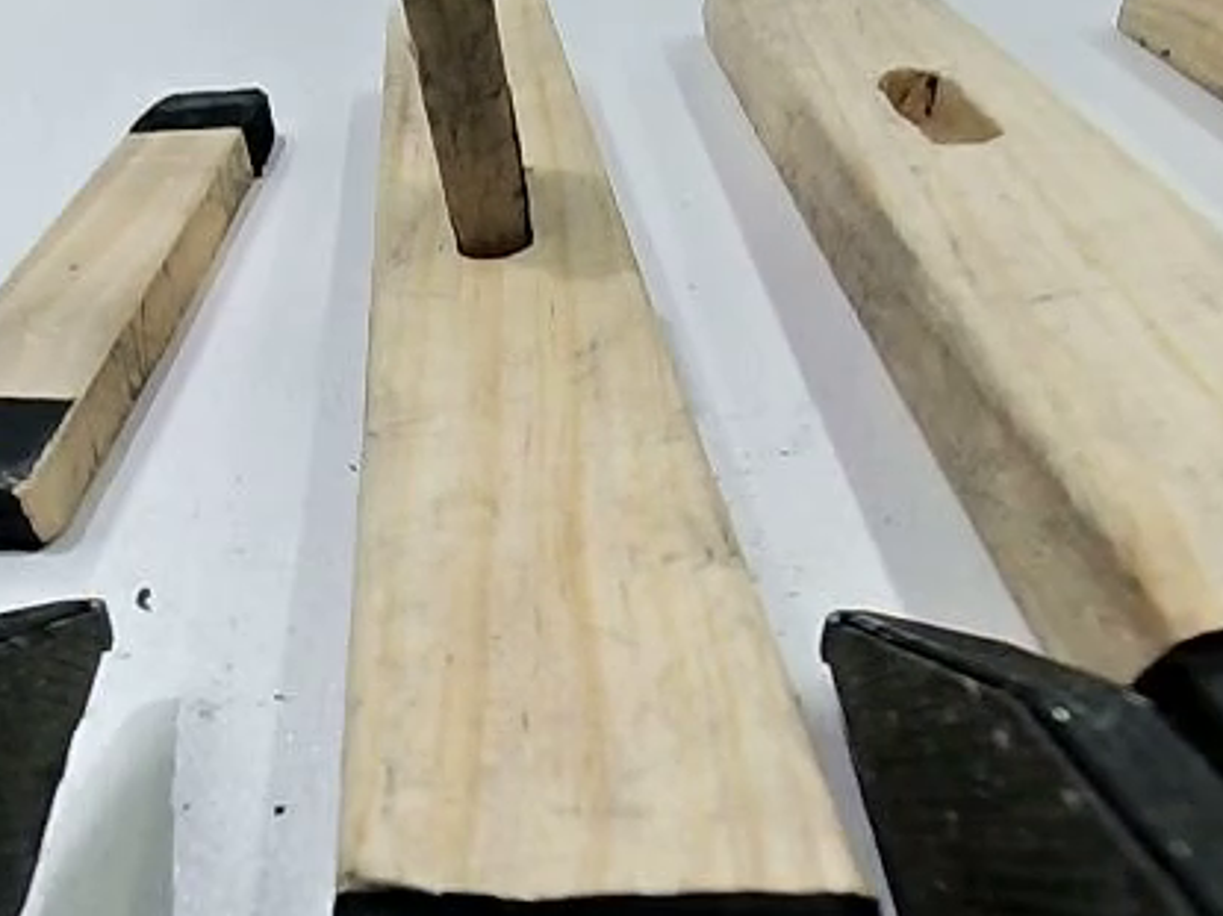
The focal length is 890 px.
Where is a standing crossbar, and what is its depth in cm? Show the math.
Position in the image: (449, 39)
Endpoints: (414, 50), (499, 36)
Span in the image = sqrt((499 - 414)^2 + (50 - 36)^2) = 86 px
Real span: about 1.0 cm
Depth = focal length * real span / span in the image = 890 * 1.0 / 86 = 10.3 cm
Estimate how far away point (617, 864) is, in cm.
6.7
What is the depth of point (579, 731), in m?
0.075
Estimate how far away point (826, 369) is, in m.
0.139
